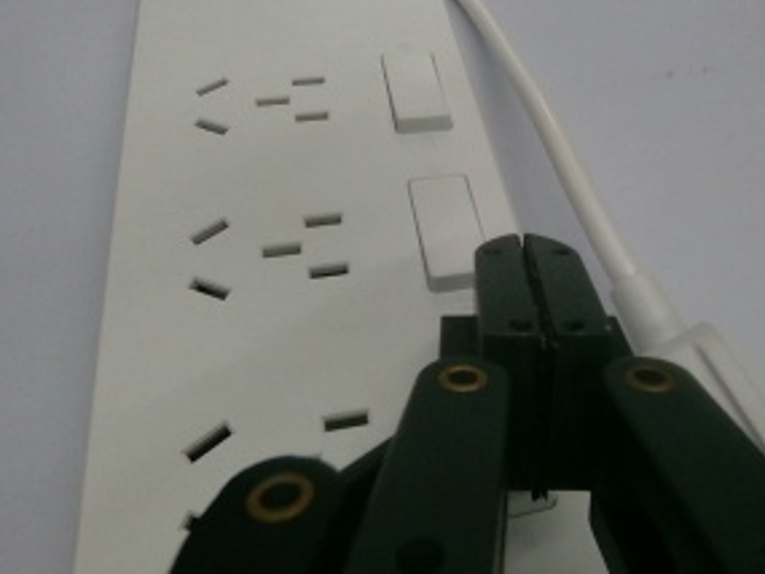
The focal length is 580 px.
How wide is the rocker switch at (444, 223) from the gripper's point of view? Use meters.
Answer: Roughly 0.013 meters.
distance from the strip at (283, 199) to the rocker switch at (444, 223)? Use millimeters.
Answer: Looks like 36 millimeters.
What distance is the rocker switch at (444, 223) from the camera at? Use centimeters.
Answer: Estimated at 12.7 centimeters.
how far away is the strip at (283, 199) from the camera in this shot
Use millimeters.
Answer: Close to 127 millimeters.
